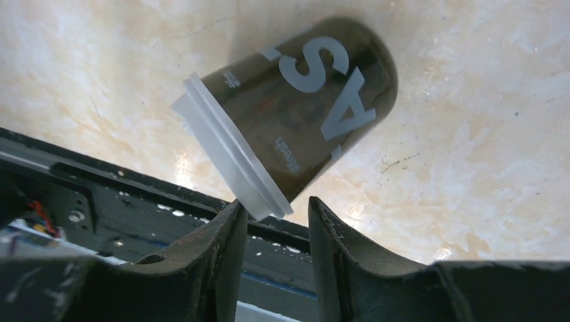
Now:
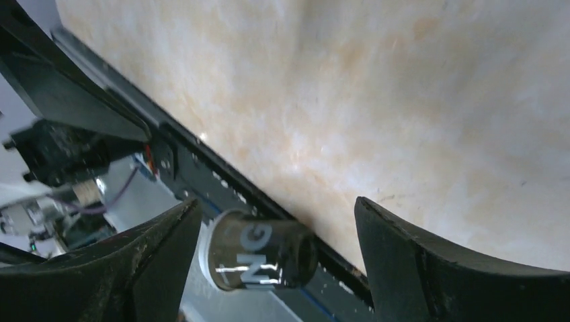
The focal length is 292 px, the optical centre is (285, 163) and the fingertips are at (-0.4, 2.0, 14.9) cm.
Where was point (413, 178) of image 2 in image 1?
[417, 138]
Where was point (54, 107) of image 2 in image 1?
out of view
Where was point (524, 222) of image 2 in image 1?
[518, 147]
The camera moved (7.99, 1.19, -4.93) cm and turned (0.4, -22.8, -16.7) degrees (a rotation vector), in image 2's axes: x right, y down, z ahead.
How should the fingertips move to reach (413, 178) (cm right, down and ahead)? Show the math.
Match in image 1: (417, 138)
Lens distortion: small
Without the rotation = (417, 138) rotated by (-0.4, 22.8, 16.7) degrees = (600, 205)
Disparity in x = 600 − 413 = 187 px
Pixels from centre = 600 − 285 = 315 px
Depth = (focal length × move right − pixels from centre × move ahead) / disparity = (292 × 7.99 − 315 × (-4.93)) / 187 = (2333.08 − (-1552.95)) / 187 = 3886.03 / 187 = 20.8 cm
Right of the camera = (x − centre x) × depth / focal length = (413 − 285) × 20.8 / 292 = 9.1 cm
Down from the camera = (y − centre y) × depth / focal length = (178 − 163) × 20.8 / 292 = 1.1 cm
Offset = (right, down, depth) − fingertips = (9.1, 1.1, 20.8) − (-0.4, 2.0, 14.9) = (9.5, -0.9, 5.9) cm
If I closed now, would that point be between the fingertips? no
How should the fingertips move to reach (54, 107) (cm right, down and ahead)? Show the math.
Match in image 1: out of view, so can't triangulate
Depth by eye ≈ 16.8 cm
Right of the camera ≈ -13.5 cm
Down from the camera ≈ -3.2 cm
Offset = (right, down, depth) − fingertips = (-13.5, -3.2, 16.8) − (-0.4, 2.0, 14.9) = (-13.1, -5.2, 1.9) cm
If I closed now, would that point be between the fingertips? no
